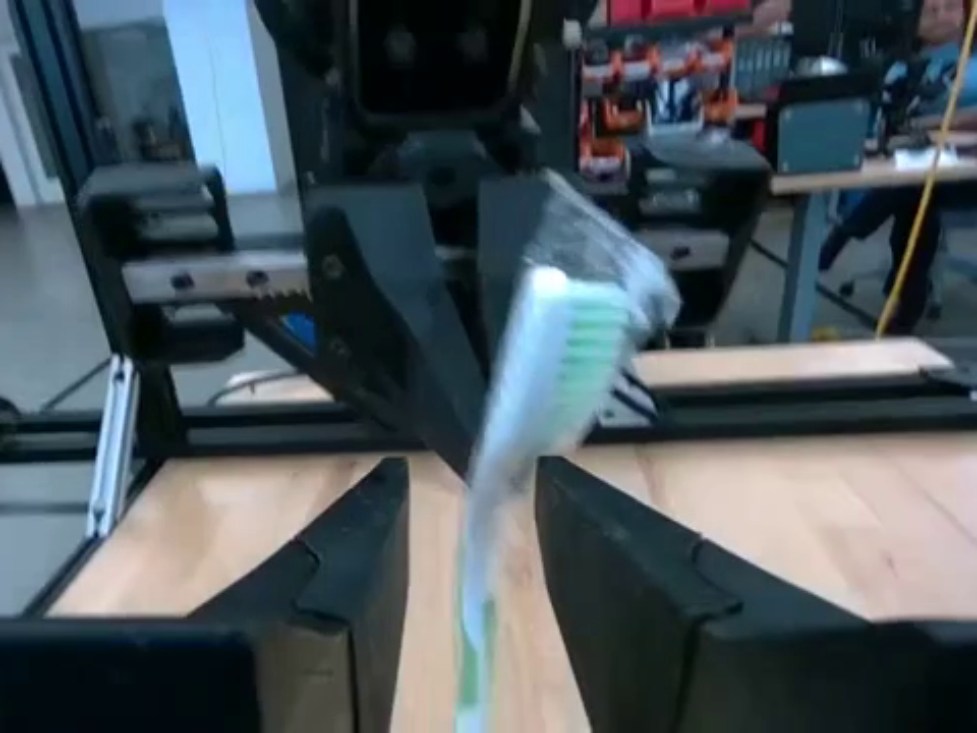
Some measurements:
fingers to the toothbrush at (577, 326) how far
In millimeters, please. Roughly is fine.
Estimated at 33 mm.
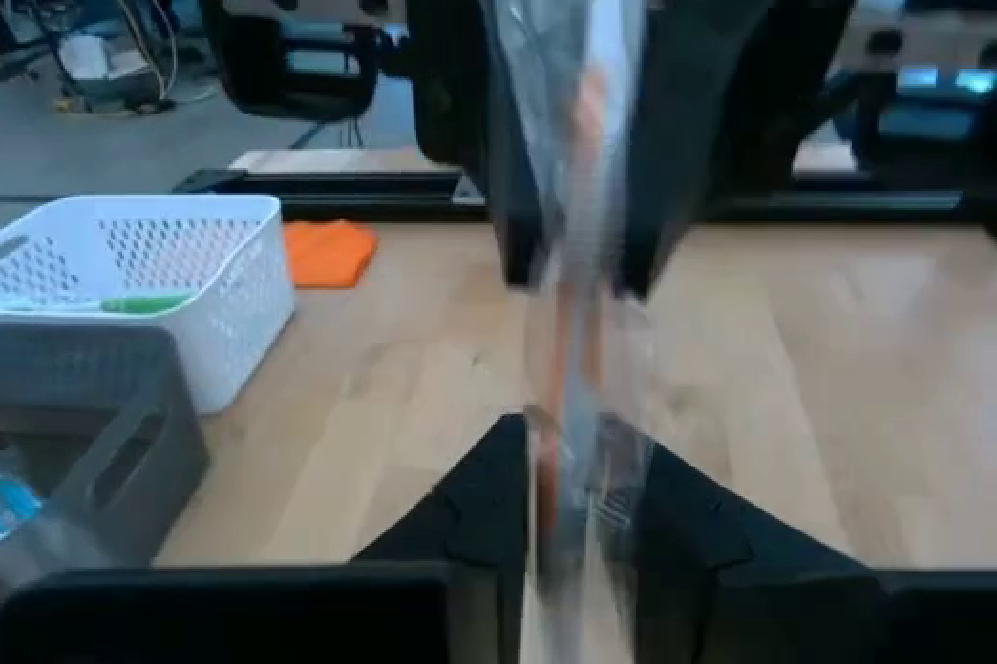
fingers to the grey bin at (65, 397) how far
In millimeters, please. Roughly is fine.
Estimated at 386 mm.
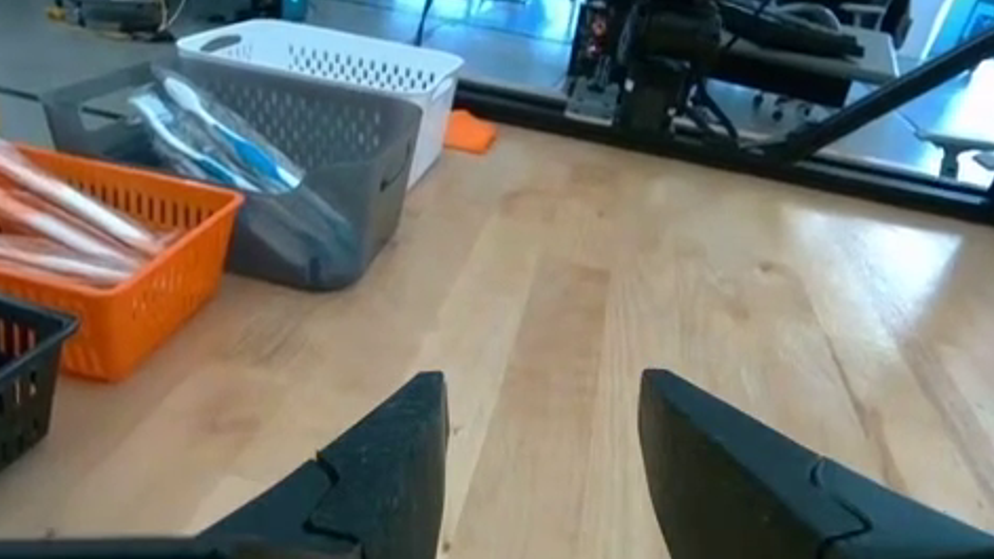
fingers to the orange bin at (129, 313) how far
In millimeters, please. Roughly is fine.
Estimated at 239 mm.
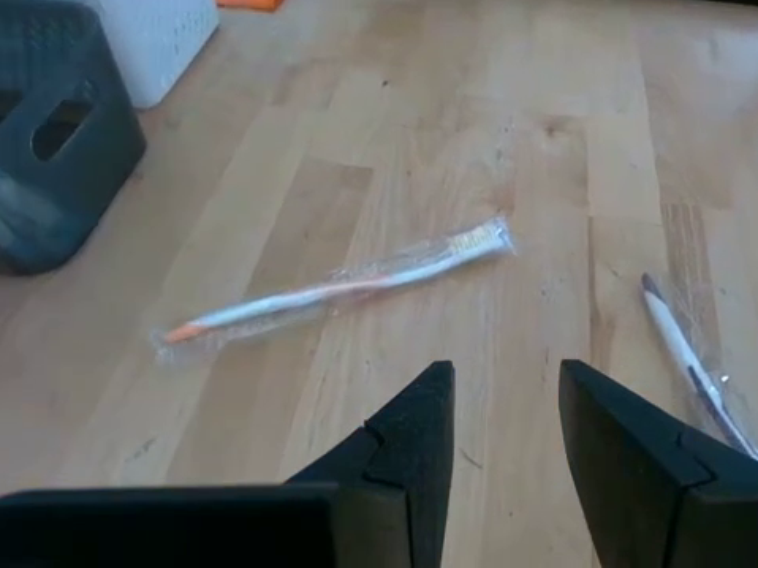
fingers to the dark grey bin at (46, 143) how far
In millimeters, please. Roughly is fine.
Estimated at 286 mm.
